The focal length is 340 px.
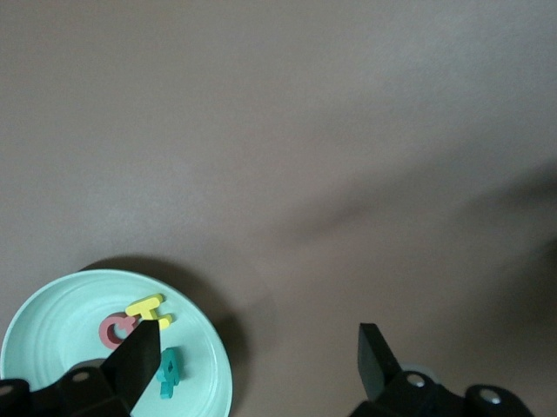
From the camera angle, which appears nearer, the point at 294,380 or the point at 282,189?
the point at 282,189

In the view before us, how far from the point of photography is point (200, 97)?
0.891 ft

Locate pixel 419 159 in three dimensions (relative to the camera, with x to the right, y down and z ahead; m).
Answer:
(0.113, -0.043, 0.275)

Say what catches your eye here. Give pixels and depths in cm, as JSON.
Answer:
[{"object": "teal letter", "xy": [170, 373], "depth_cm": 28.8}, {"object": "yellow letter", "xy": [148, 309], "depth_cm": 28.7}, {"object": "red-pink letter", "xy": [112, 331], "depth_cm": 29.8}, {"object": "mint green plate", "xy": [53, 317], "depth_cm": 29.3}]

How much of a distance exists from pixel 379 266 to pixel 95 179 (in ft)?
0.831

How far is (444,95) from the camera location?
0.266 metres

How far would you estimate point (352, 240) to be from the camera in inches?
11.26

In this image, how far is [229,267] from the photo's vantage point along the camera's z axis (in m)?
0.292

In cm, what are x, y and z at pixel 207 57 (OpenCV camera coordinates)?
(-5.9, -12.3, 26.7)

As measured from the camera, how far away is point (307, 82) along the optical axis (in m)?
0.268

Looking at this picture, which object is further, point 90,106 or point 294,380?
point 294,380

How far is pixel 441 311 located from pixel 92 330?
310mm

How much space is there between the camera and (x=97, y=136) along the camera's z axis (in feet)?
0.914

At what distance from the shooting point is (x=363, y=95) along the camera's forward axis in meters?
0.268

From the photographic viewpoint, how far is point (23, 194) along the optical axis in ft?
0.944

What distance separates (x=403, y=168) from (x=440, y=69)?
0.271 ft

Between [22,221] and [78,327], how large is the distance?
105 millimetres

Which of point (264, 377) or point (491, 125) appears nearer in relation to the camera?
point (491, 125)
